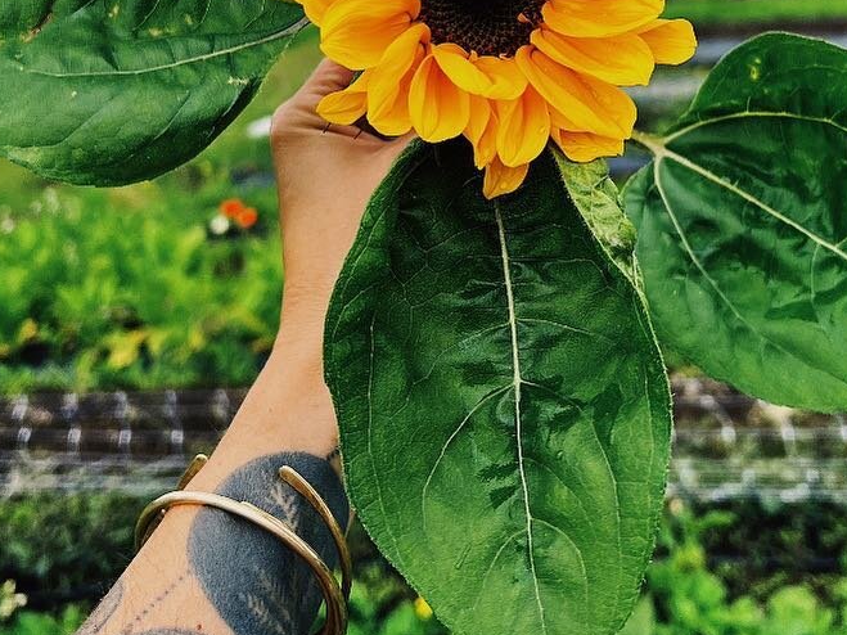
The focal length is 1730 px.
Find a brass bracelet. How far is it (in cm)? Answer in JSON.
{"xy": [288, 539], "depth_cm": 56.3}
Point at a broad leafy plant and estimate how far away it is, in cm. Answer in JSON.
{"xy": [562, 270], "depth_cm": 51.2}
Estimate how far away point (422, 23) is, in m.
0.514
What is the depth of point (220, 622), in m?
0.566
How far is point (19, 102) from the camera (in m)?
0.515
